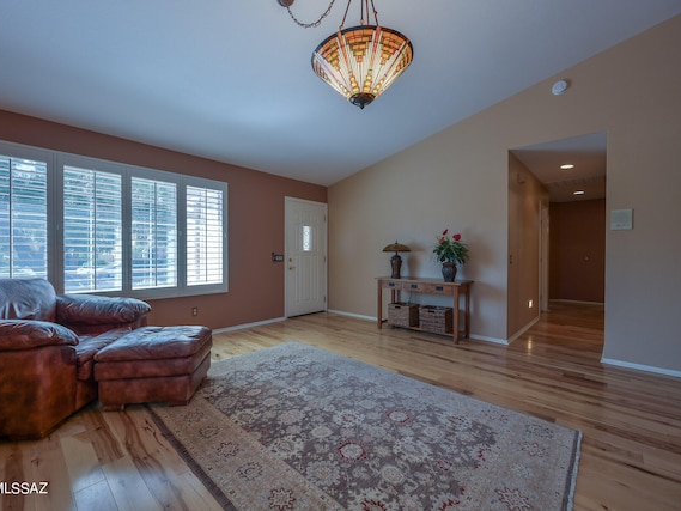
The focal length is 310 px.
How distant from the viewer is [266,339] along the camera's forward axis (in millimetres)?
3995

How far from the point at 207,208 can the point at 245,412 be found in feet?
9.42

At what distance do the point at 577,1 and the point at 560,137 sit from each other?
1320 millimetres

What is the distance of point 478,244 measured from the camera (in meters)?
4.10

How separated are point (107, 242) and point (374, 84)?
10.6 feet

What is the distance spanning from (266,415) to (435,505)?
3.89ft

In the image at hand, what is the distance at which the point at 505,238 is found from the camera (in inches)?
152

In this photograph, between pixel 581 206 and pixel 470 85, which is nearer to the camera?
pixel 470 85

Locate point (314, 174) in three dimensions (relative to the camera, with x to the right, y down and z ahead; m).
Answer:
(-0.47, -1.39, 5.21)

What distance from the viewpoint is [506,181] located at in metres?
3.84

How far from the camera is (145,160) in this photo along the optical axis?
358 cm

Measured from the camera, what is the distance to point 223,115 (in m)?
3.25

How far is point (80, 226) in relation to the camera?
304 cm

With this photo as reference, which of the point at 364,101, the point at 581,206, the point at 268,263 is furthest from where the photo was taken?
the point at 581,206

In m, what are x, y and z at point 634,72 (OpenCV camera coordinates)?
(2.85, -1.78, 3.10)

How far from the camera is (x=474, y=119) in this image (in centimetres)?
409

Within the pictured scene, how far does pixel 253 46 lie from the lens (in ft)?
8.01

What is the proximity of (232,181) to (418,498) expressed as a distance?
420cm

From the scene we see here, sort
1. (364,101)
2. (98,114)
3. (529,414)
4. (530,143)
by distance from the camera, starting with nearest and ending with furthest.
(364,101) < (529,414) < (98,114) < (530,143)

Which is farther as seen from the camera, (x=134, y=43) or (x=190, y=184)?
(x=190, y=184)

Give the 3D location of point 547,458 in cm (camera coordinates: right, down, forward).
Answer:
(114, 112, 174)

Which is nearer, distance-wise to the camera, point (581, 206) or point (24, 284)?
point (24, 284)

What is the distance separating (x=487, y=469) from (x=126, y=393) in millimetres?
2368
